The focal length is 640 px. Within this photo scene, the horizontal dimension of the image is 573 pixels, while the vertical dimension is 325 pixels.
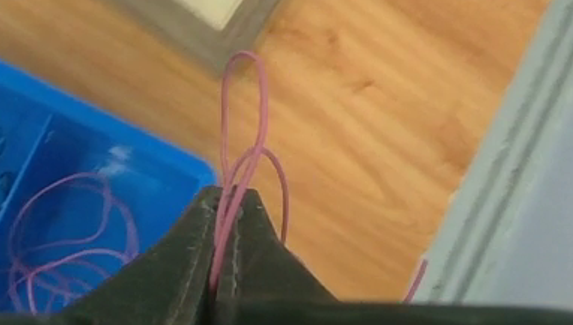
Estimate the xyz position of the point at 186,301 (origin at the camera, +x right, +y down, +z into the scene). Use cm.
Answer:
(-1.3, 1.8, 8.4)

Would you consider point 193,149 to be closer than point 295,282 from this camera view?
No

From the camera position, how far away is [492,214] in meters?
0.546

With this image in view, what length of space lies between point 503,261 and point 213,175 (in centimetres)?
30.8

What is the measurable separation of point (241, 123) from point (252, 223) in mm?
309

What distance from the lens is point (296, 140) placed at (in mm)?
439

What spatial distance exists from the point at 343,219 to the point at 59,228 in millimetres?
188

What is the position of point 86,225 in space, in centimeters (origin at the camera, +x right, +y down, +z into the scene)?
(-12.0, 3.7, 37.8)

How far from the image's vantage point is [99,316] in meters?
0.077

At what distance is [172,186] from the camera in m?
0.392

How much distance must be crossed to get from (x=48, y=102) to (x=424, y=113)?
0.914 feet

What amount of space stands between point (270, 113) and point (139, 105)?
0.088 meters

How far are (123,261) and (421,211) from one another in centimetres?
21.4

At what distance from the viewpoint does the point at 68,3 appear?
1.274ft

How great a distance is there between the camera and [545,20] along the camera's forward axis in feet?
1.796

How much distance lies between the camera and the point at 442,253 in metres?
0.497

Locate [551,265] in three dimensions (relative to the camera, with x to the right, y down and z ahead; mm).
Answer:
(196, 76, 493)

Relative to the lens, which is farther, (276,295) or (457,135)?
(457,135)

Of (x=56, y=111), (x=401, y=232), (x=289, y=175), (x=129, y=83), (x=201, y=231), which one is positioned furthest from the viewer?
(x=401, y=232)

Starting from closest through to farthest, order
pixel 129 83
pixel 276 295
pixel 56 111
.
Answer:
pixel 276 295
pixel 56 111
pixel 129 83

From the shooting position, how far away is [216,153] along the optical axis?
1.370 ft

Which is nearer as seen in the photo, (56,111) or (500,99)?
(56,111)

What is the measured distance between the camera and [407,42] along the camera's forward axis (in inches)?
18.76
